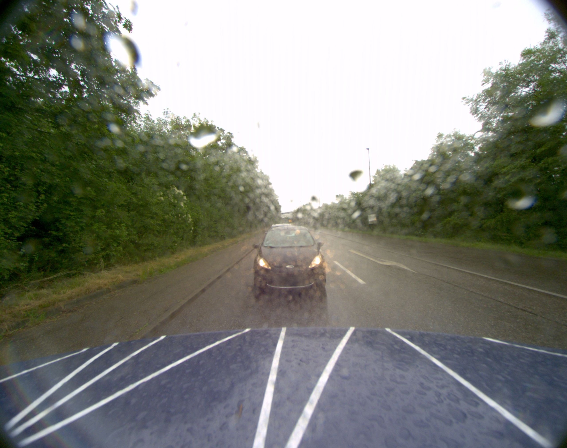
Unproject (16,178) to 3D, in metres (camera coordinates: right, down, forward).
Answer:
(-5.28, -0.90, 4.04)

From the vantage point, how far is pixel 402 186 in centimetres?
1809

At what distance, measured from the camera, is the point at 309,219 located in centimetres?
7730

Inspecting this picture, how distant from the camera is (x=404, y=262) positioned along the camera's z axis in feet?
25.4

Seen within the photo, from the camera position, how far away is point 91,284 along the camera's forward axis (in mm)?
5180

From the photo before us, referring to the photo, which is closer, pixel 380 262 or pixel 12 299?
pixel 12 299

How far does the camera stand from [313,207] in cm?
7545

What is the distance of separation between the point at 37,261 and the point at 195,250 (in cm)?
641

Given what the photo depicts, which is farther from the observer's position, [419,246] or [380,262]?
[419,246]

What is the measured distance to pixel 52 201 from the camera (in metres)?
4.73

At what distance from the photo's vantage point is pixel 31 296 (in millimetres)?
4282

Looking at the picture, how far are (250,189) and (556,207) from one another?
1051 inches

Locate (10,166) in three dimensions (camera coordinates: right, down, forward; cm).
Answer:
(-520, -109, 390)

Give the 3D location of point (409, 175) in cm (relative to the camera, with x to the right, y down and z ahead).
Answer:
(1269, -484, 2025)

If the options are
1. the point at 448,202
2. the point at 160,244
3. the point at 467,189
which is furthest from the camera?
the point at 448,202

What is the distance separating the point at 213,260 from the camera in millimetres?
9615

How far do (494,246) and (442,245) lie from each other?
229 centimetres

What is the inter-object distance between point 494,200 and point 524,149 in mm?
3439

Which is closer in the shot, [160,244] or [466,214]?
[160,244]

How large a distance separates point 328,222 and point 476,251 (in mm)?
38731

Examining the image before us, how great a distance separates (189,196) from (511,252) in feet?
54.6

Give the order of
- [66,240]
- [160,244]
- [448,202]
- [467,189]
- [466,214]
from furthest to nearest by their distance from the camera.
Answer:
1. [448,202]
2. [466,214]
3. [467,189]
4. [160,244]
5. [66,240]

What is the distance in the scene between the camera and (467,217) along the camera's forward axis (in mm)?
14101
